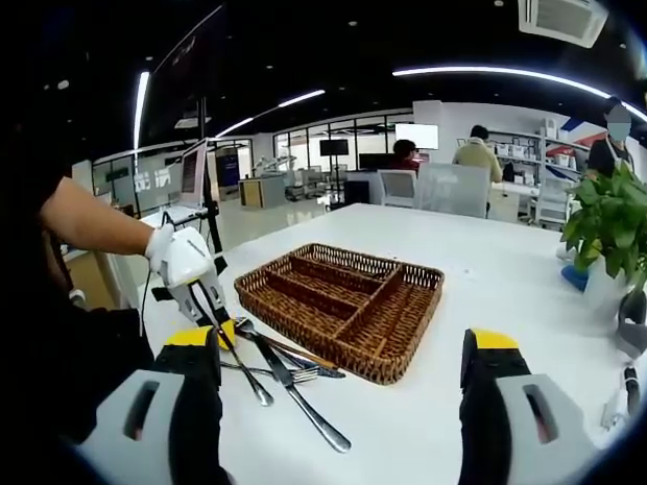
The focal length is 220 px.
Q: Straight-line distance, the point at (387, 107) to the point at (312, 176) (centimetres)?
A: 272.6 centimetres.
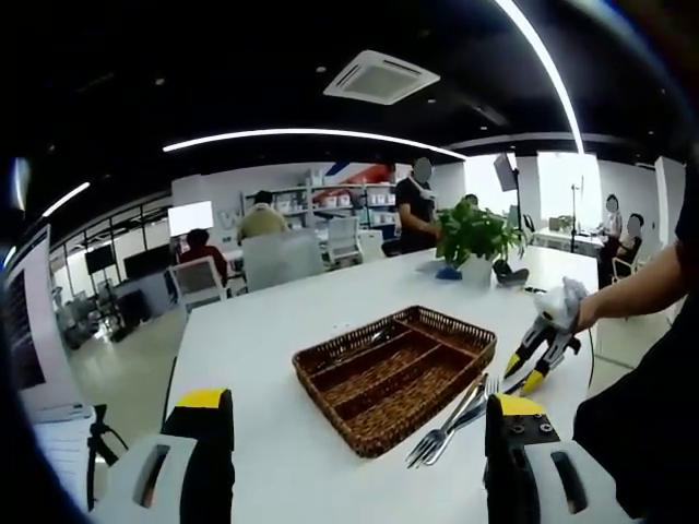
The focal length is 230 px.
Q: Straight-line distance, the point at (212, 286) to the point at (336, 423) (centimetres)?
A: 193.1 centimetres.
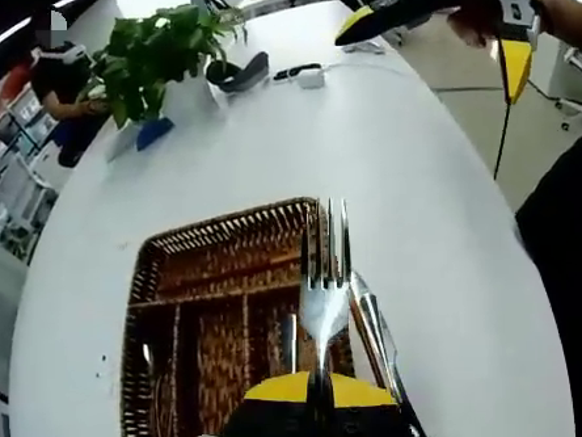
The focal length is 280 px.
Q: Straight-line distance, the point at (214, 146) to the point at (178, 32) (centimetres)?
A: 25.5 centimetres.
